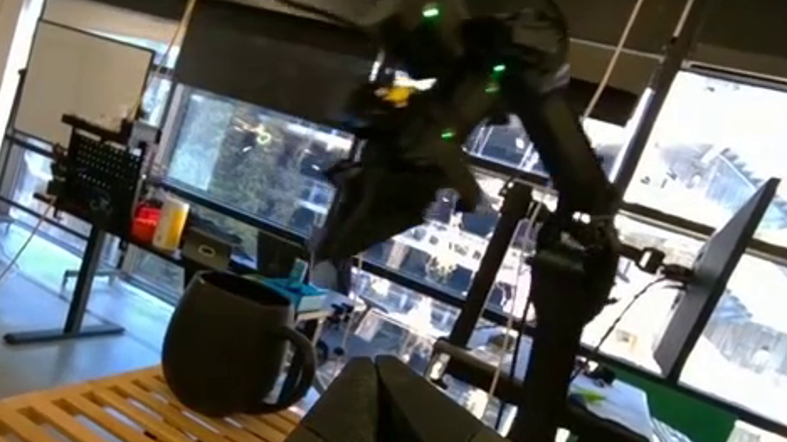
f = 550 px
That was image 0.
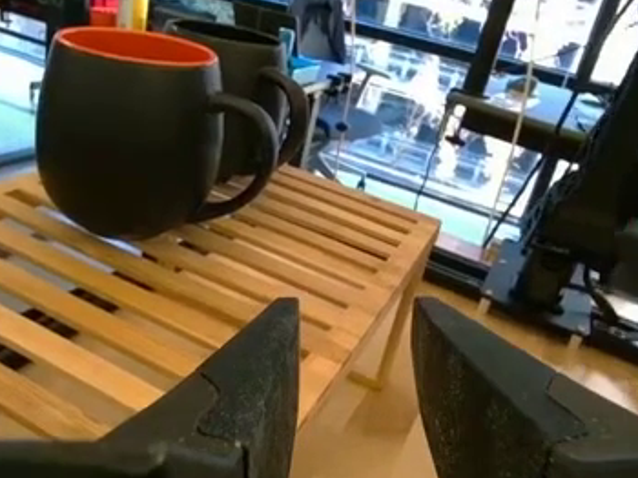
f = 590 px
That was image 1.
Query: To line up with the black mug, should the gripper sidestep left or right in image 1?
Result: left
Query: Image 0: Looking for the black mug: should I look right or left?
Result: left
